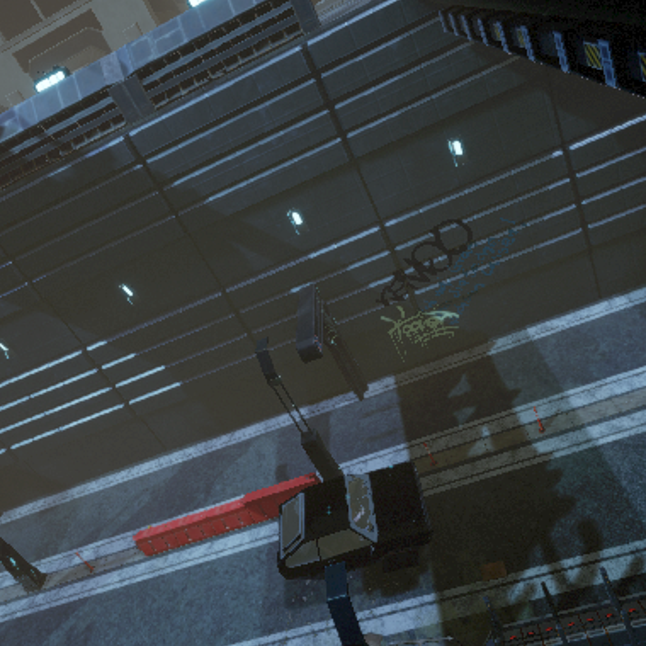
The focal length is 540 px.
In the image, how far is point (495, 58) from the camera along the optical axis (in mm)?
15012

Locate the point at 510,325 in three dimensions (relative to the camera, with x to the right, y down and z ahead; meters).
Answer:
(6.83, 0.02, 20.05)

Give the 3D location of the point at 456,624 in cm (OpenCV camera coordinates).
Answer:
(305, 687, 1306)

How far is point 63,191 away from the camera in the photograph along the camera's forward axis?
55.6ft

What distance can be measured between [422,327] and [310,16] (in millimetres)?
10984

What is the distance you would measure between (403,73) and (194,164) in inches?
268

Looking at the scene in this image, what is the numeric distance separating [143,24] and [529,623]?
1359 inches

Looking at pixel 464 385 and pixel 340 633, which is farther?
pixel 464 385

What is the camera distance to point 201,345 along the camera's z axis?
20205 millimetres

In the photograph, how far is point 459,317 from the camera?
19.8 m

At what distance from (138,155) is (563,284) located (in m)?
14.9

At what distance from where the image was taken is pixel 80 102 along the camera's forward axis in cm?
1603

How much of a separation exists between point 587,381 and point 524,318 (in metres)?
3.63

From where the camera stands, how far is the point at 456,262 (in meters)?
18.4

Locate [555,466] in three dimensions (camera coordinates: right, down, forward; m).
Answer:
(6.26, 3.82, 15.14)

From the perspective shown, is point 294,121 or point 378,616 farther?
point 294,121

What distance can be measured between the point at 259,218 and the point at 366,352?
657 cm

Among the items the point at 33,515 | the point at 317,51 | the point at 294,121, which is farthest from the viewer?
the point at 33,515

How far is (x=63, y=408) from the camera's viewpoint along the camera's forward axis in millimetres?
21792

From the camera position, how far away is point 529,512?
568 inches

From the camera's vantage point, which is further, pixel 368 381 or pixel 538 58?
pixel 368 381

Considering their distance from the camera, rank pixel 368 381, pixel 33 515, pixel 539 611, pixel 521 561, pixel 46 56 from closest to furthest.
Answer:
pixel 539 611 < pixel 521 561 < pixel 368 381 < pixel 33 515 < pixel 46 56

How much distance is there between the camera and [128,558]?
63.3 ft
